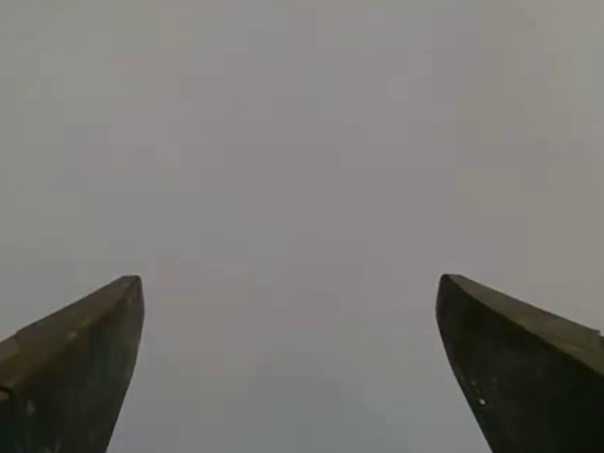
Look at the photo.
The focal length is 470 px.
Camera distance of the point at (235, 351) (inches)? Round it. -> 7 in
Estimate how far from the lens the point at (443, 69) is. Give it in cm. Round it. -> 25 cm
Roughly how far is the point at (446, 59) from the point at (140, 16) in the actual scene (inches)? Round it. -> 6 in
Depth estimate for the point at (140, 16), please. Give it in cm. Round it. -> 23 cm
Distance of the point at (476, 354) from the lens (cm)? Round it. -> 10 cm
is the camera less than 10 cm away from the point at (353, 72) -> No
